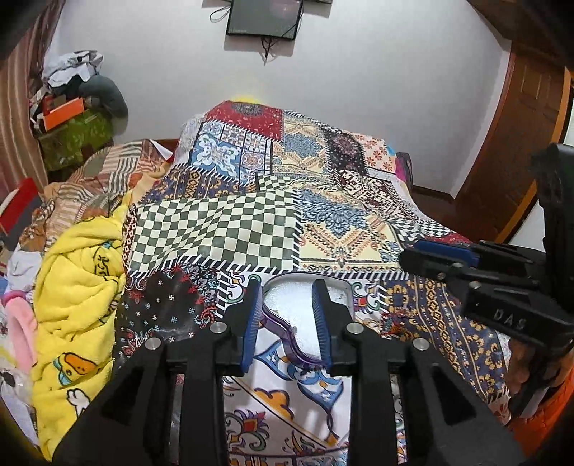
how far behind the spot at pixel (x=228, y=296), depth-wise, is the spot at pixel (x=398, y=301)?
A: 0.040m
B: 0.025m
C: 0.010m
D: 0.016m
A: 0.040m
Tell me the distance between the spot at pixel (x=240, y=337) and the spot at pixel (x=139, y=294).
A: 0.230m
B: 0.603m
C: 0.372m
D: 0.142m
A: 0.230m
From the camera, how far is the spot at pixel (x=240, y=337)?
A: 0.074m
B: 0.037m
A: 0.074m
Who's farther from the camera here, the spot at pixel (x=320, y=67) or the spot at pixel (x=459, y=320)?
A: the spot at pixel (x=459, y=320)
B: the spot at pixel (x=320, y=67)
B: the spot at pixel (x=320, y=67)
